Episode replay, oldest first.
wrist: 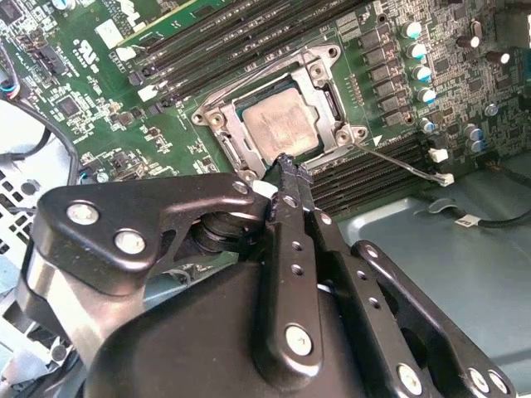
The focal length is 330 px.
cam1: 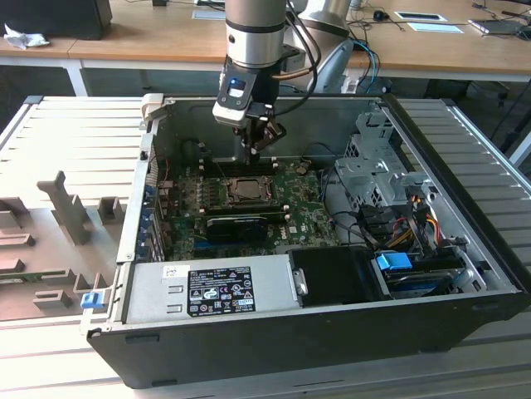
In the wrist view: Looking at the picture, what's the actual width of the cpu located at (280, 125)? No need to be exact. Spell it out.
four centimetres
